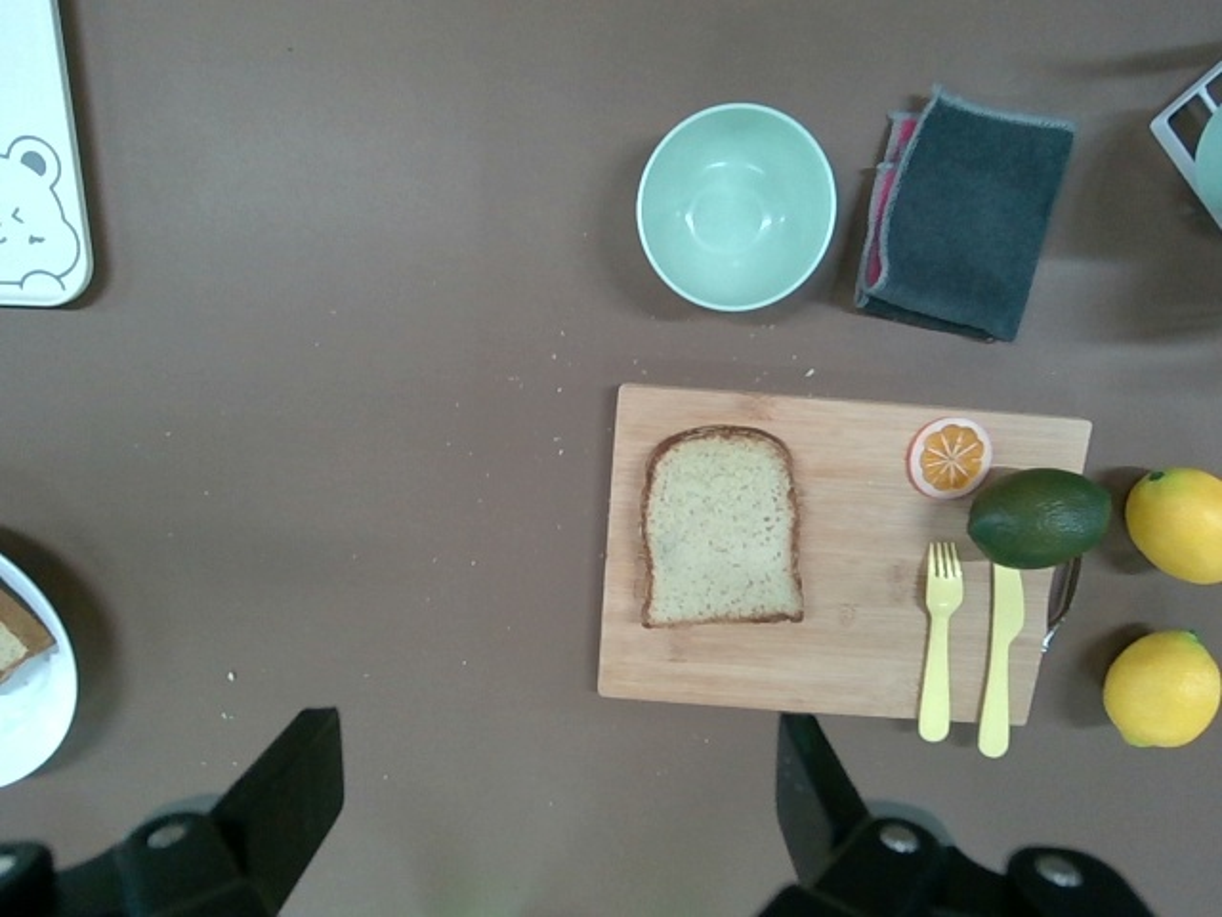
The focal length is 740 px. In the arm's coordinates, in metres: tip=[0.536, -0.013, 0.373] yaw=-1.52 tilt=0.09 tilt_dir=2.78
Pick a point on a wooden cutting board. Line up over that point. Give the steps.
Wooden cutting board: at (854, 658)
Spot straight below the gripper: (613, 444)
Offset right in the picture ~ 0.177 m
Offset up in the picture ~ -0.163 m
Picture right, in the arm's axes = (cos(yaw), sin(yaw)) = (cos(-1.52), sin(-1.52)) = (0.051, -0.999)
Picture up, in the arm's axes = (-sin(yaw), cos(yaw)) = (0.999, 0.051)
Move = offset right * picture right + offset up * picture up = 0.177 * (0.051, -0.999) + (-0.163) * (0.999, 0.051) = (-0.154, -0.185) m
Target = tip + move = (0.536, -0.013) + (-0.154, -0.185) = (0.382, -0.198) m
Length of the move = sqrt((-0.154)**2 + (-0.185)**2) = 0.241 m
Lined up already (within 0.02 m)? 0.241 >= 0.02, so no
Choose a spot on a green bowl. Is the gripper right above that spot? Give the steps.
Green bowl: at (736, 199)
Spot straight below the gripper: (613, 444)
Offset right in the picture ~ 0.081 m
Offset up in the picture ~ 0.161 m
Picture right, in the arm's axes = (cos(yaw), sin(yaw)) = (cos(-1.52), sin(-1.52)) = (0.051, -0.999)
Picture up, in the arm's axes = (-sin(yaw), cos(yaw)) = (0.999, 0.051)
Move = offset right * picture right + offset up * picture up = 0.081 * (0.051, -0.999) + 0.161 * (0.999, 0.051) = (0.165, -0.073) m
Target = tip + move = (0.536, -0.013) + (0.165, -0.073) = (0.701, -0.086) m
Length of the move = sqrt(0.165**2 + (-0.073)**2) = 0.180 m
Lined up (within 0.02 m)? 0.180 >= 0.02, so no
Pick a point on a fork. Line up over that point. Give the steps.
Fork: at (944, 581)
Spot straight below the gripper: (613, 444)
Offset right in the picture ~ 0.232 m
Offset up in the picture ~ -0.099 m
Picture right, in the arm's axes = (cos(yaw), sin(yaw)) = (cos(-1.52), sin(-1.52)) = (0.051, -0.999)
Picture up, in the arm's axes = (-sin(yaw), cos(yaw)) = (0.999, 0.051)
Move = offset right * picture right + offset up * picture up = 0.232 * (0.051, -0.999) + (-0.099) * (0.999, 0.051) = (-0.087, -0.237) m
Target = tip + move = (0.536, -0.013) + (-0.087, -0.237) = (0.449, -0.250) m
Length of the move = sqrt((-0.087)**2 + (-0.237)**2) = 0.252 m
Lined up already (within 0.02 m)? 0.252 >= 0.02, so no
